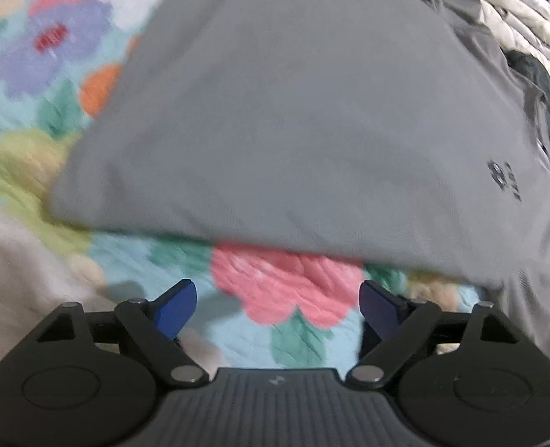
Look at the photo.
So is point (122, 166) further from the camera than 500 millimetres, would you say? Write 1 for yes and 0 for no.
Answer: 0
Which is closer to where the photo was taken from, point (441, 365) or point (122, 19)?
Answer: Point (441, 365)
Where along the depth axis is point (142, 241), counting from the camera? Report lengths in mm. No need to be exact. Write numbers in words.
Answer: Two hundred ten millimetres
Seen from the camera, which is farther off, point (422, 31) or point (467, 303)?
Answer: Point (422, 31)
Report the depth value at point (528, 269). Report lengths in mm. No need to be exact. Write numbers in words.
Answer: Two hundred seventy-six millimetres
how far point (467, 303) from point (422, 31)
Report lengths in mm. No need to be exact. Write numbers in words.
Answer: Four hundred thirteen millimetres
